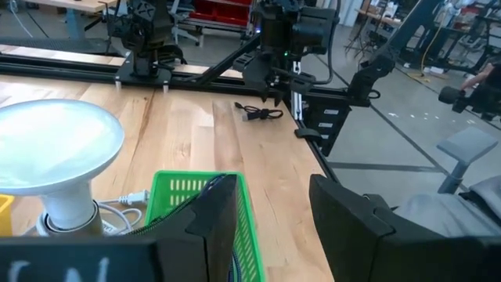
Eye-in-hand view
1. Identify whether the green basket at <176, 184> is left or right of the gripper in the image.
left
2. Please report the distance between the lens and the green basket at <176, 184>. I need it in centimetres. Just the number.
33.1
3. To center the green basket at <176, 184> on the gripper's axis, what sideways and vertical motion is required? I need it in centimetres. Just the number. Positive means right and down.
[-11.0, 10.8]
